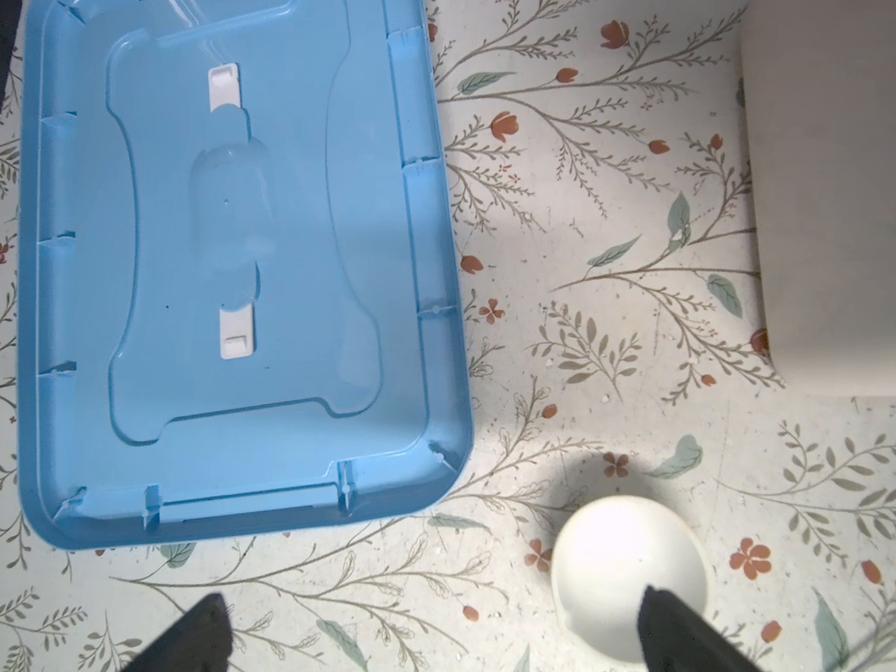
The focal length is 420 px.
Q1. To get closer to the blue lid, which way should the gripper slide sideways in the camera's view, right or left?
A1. left

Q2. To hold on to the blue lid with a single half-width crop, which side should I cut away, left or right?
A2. right

